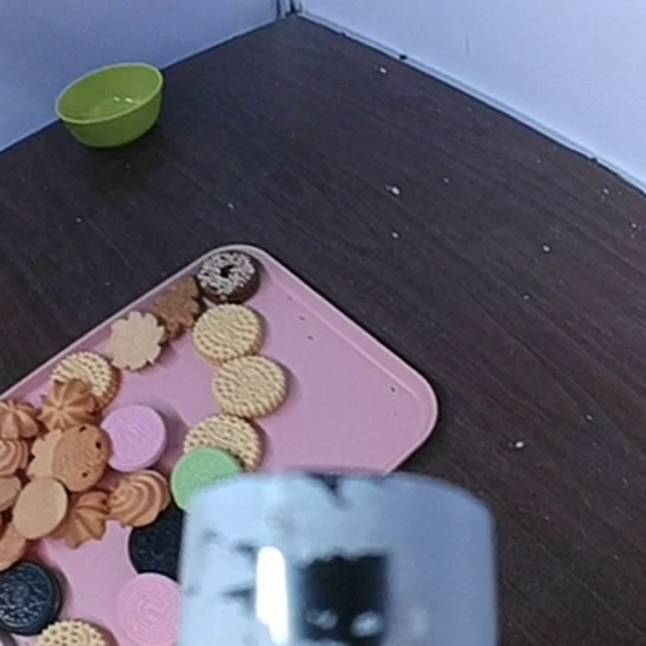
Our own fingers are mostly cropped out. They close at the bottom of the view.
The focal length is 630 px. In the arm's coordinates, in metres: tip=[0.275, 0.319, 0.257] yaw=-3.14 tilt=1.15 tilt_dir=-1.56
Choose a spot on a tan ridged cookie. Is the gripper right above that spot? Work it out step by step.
Tan ridged cookie: at (231, 434)
Spot straight below the gripper: (347, 640)
Offset right in the picture ≈ -0.075 m
Offset up in the picture ≈ 0.172 m
Picture right, in the arm's axes = (cos(yaw), sin(yaw)) = (cos(-3.14), sin(-3.14)) = (-1.000, -0.002)
Picture up, in the arm's axes = (-sin(yaw), cos(yaw)) = (0.002, -1.000)
Move = offset right × picture right + offset up × picture up = -0.075 × (-1.000, -0.002) + 0.172 × (0.002, -1.000) = (0.075, -0.172) m
New position = tip + move = (0.275, 0.319) + (0.075, -0.172) = (0.350, 0.147) m
Distance to move = √(0.075² + (-0.172)²) = 0.188 m
Lined up (within 0.02 m)? 0.188 ≥ 0.02, so no
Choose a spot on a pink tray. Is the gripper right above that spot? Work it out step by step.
Pink tray: at (358, 410)
Spot straight below the gripper: (347, 640)
Offset right in the picture ≈ 0.003 m
Offset up in the picture ≈ 0.194 m
Picture right, in the arm's axes = (cos(yaw), sin(yaw)) = (cos(-3.14), sin(-3.14)) = (-1.000, -0.002)
Picture up, in the arm's axes = (-sin(yaw), cos(yaw)) = (0.002, -1.000)
Move = offset right × picture right + offset up × picture up = 0.003 × (-1.000, -0.002) + 0.194 × (0.002, -1.000) = (-0.003, -0.194) m
New position = tip + move = (0.275, 0.319) + (-0.003, -0.194) = (0.272, 0.125) m
Distance to move = √((-0.003)² + (-0.194)²) = 0.194 m
Lined up (within 0.02 m)? 0.194 ≥ 0.02, so no
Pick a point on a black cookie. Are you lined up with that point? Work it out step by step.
Black cookie: at (26, 591)
Spot straight below the gripper: (347, 640)
Offset right in the picture ≈ -0.190 m
Offset up in the picture ≈ 0.062 m
Picture right, in the arm's axes = (cos(yaw), sin(yaw)) = (cos(-3.14), sin(-3.14)) = (-1.000, -0.002)
Picture up, in the arm's axes = (-sin(yaw), cos(yaw)) = (0.002, -1.000)
Move = offset right × picture right + offset up × picture up = -0.190 × (-1.000, -0.002) + 0.062 × (0.002, -1.000) = (0.190, -0.062) m
New position = tip + move = (0.275, 0.319) + (0.190, -0.062) = (0.465, 0.257) m
Distance to move = √(0.190² + (-0.062)²) = 0.200 m
Lined up (within 0.02 m)? 0.200 ≥ 0.02, so no
